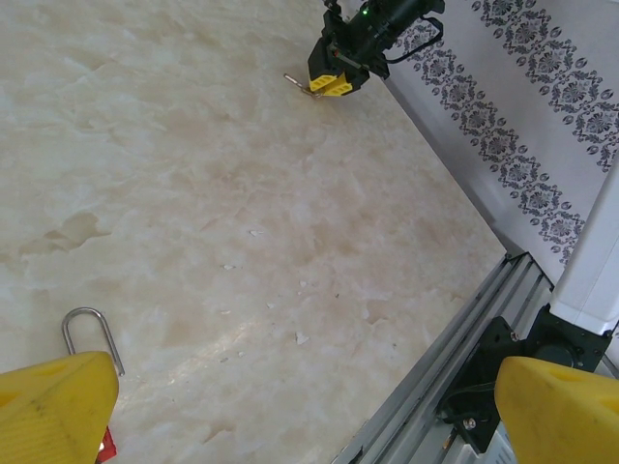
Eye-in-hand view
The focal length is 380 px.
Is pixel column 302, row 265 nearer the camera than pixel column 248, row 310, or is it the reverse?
pixel column 248, row 310
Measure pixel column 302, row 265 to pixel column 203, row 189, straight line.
128 mm
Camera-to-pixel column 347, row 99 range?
614 mm
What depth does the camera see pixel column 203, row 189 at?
385 mm
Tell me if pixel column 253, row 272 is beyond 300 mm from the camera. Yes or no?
yes
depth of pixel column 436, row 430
399 mm
